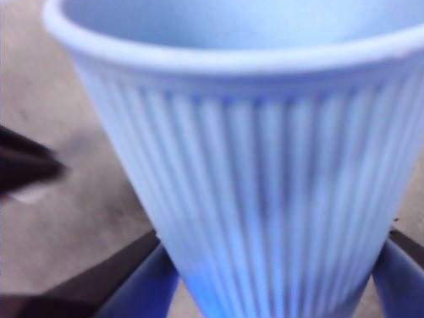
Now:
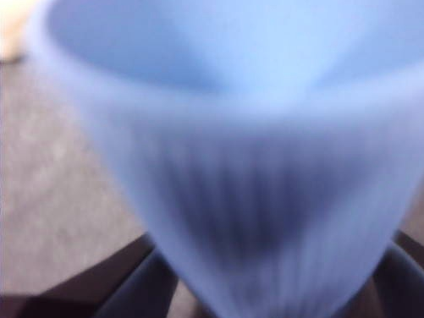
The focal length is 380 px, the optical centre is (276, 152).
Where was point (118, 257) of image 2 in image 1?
on the gripper
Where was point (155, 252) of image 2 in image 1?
on the gripper
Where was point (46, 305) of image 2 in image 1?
on the gripper
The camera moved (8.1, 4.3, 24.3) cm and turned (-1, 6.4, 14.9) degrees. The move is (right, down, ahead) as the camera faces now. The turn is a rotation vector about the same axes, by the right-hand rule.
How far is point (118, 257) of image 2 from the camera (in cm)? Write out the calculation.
Same point in image 1: it moves with the camera, so can't triangulate
Estimated depth ~ 9.8 cm
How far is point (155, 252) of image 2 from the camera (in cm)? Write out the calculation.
Same point in image 1: it moves with the camera, so can't triangulate
Estimated depth ~ 10.2 cm
